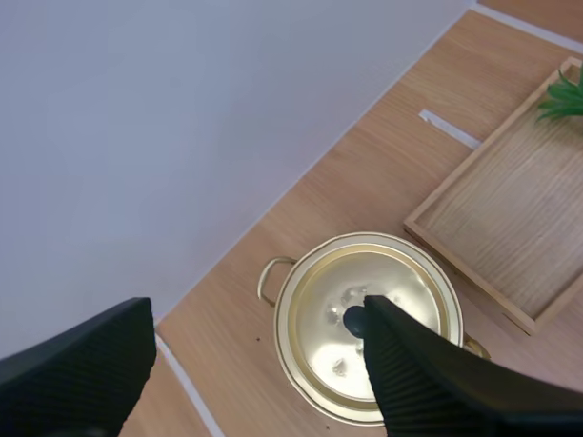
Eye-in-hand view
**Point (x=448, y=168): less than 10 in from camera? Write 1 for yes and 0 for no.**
0

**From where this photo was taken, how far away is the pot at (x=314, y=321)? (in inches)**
13.9 in

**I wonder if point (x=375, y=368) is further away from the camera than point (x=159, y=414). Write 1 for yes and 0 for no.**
0

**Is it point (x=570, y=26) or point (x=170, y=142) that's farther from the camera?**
point (x=570, y=26)

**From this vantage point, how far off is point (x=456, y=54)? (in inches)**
18.7 in

